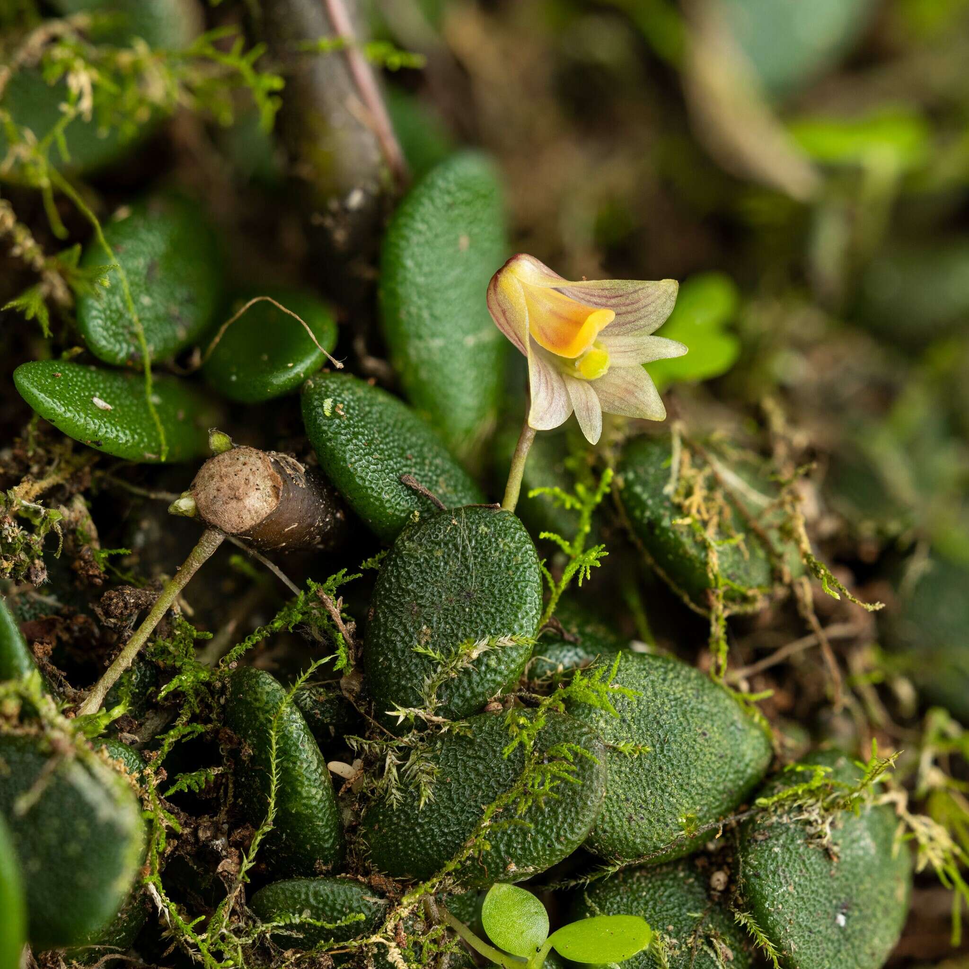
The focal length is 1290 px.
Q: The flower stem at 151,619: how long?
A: 1.1 centimeters
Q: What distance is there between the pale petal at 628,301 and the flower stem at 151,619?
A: 2.8 centimeters
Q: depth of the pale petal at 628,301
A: 6.5 centimeters
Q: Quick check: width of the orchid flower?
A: 0.9 centimeters
